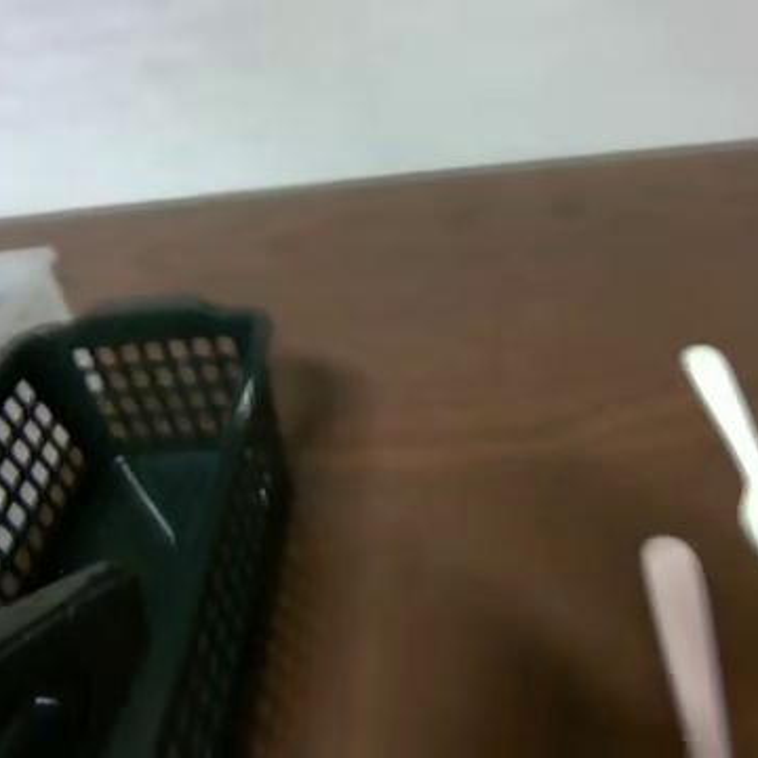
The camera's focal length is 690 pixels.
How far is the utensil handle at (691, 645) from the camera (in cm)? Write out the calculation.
Physical span ≈ 2.2 cm
Edges: (662, 653), (715, 640)
Span in the image = √((715 - 662)² + (653 - 640)²) = 55 px
Distance = focal length × physical span / span in the image = 690 × 2.2 / 55 = 27.6 cm
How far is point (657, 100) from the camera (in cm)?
57.1
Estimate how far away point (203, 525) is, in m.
0.24
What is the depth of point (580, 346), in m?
0.42
